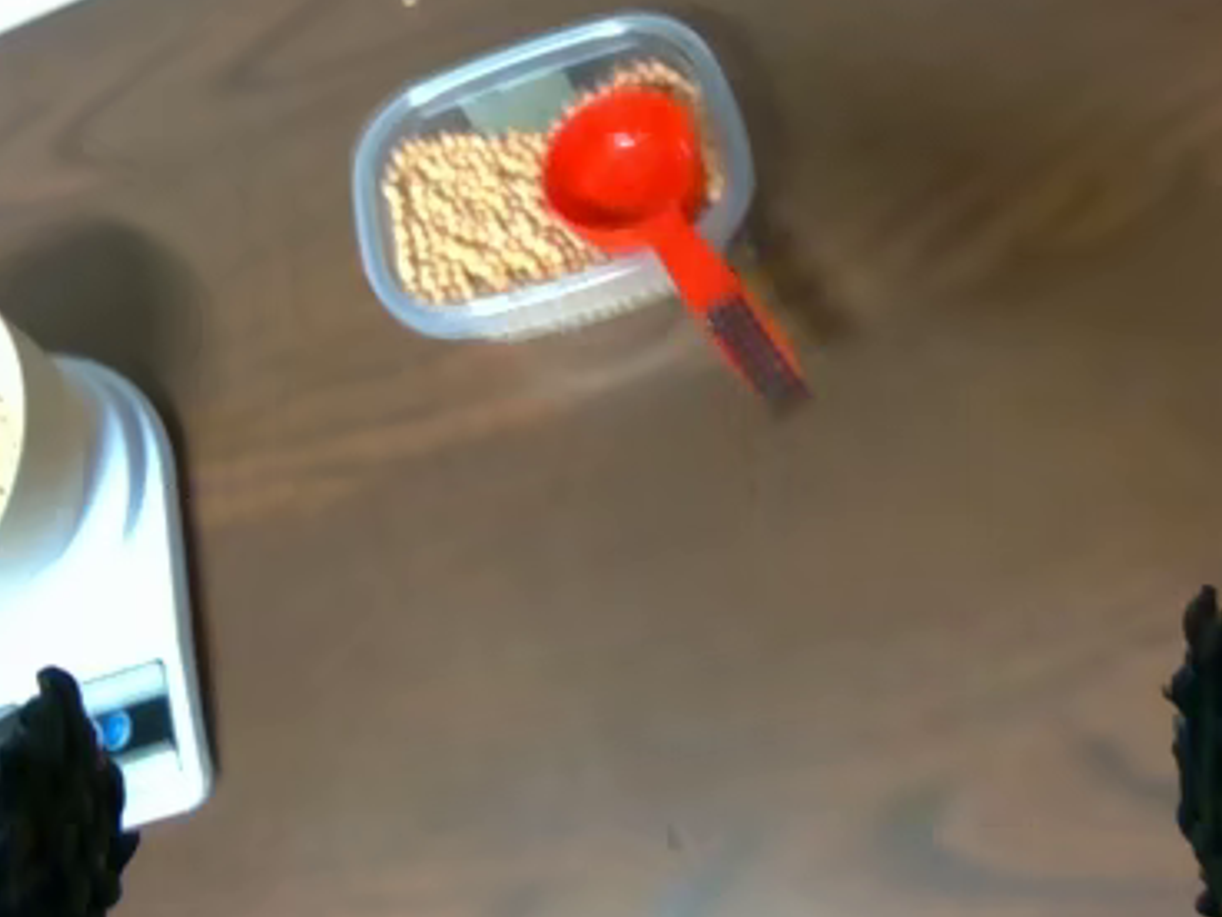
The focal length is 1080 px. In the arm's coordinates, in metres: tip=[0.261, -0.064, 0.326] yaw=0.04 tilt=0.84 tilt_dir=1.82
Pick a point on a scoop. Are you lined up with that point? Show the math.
Scoop: pixel (625, 187)
Spot straight below the gripper: (812, 786)
Gap right in the picture ≈ -0.059 m
Gap up in the picture ≈ 0.227 m
Picture right, in the arm's axes = (cos(yaw), sin(yaw)) = (cos(0.04), sin(0.04)) = (0.999, 0.040)
Picture up, in the arm's axes = (-sin(yaw), cos(yaw)) = (-0.040, 0.999)
Move = gap right * picture right + gap up * picture up = -0.059 * (0.999, 0.040) + 0.227 * (-0.040, 0.999) = (-0.068, 0.224) m
New position = tip + move = (0.261, -0.064) + (-0.068, 0.224) = (0.193, 0.160) m
Length of the move = sqrt((-0.068)^2 + 0.224^2) = 0.234 m
Lined up (within 0.02 m)? 0.234 >= 0.02, so no
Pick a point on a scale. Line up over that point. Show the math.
Scale: pixel (101, 619)
Spot straight below the gripper: (812, 786)
Gap right in the picture ≈ -0.302 m
Gap up in the picture ≈ 0.064 m
Picture right, in the arm's axes = (cos(yaw), sin(yaw)) = (cos(0.04), sin(0.04)) = (0.999, 0.040)
Picture up, in the arm's axes = (-sin(yaw), cos(yaw)) = (-0.040, 0.999)
Move = gap right * picture right + gap up * picture up = -0.302 * (0.999, 0.040) + 0.064 * (-0.040, 0.999) = (-0.304, 0.052) m
New position = tip + move = (0.261, -0.064) + (-0.304, 0.052) = (-0.043, -0.012) m
Length of the move = sqrt((-0.304)^2 + 0.052^2) = 0.308 m
Lined up to begin with (within 0.02 m)? 0.308 >= 0.02, so no
